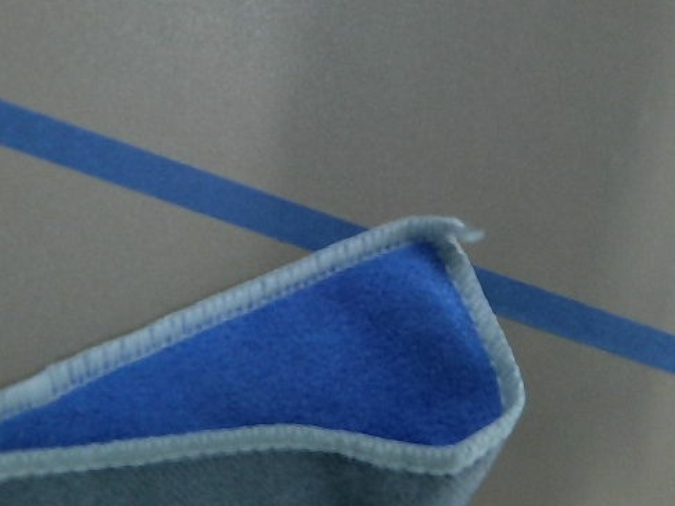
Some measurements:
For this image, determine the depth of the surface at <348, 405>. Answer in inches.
6.1in
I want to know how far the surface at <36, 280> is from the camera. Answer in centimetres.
14.7cm
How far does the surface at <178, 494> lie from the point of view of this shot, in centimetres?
14.7cm
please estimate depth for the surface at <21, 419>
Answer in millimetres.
143mm
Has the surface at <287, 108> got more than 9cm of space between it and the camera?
yes
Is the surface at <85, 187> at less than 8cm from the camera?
no
